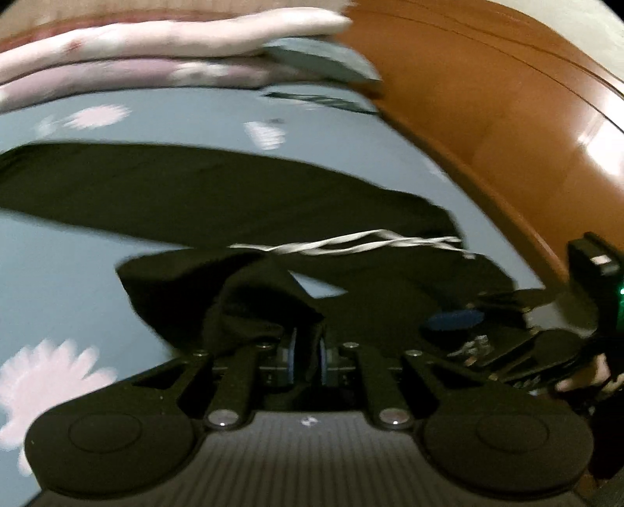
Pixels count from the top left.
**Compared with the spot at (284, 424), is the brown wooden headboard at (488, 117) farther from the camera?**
Yes

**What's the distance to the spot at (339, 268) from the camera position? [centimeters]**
34.7 cm

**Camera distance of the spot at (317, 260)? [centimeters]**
34.8 cm

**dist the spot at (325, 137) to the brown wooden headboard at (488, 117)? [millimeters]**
466 mm

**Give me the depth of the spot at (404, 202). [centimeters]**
51.0 cm

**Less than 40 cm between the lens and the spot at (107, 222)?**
Yes

